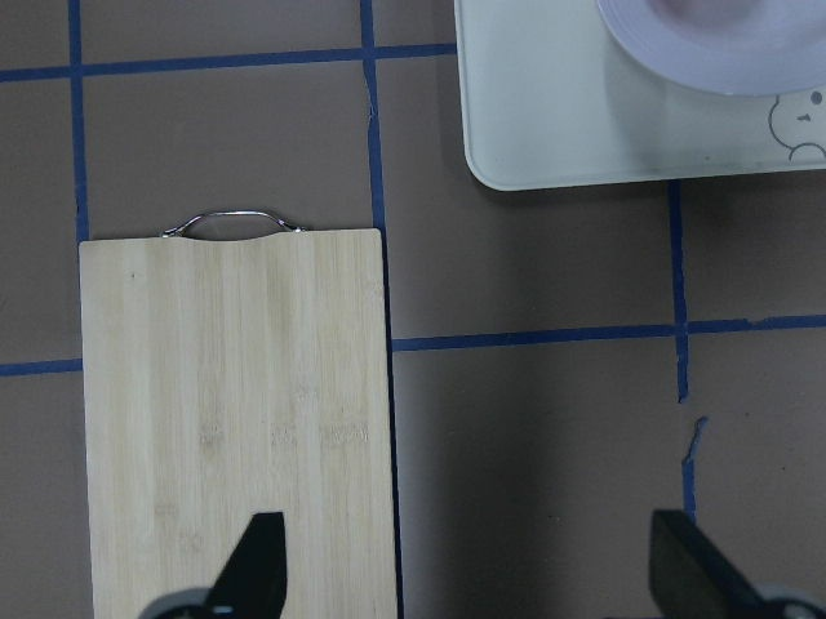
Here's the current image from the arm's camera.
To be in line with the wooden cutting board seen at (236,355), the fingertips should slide 0.16 m to the left.
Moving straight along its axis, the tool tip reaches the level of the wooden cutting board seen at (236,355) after 0.31 m.
